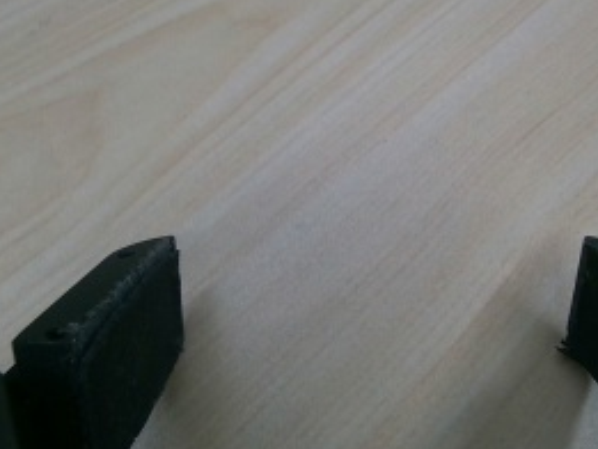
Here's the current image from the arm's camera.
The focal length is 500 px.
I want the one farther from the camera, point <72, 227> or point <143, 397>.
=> Point <72, 227>.
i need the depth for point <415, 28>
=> 14.2 cm.
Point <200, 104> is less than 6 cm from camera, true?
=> nope
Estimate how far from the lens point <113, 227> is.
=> Point <113, 227> sits about 11.9 cm away.
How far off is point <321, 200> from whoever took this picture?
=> It's roughly 11.9 cm from the lens.
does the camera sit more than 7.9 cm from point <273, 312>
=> yep
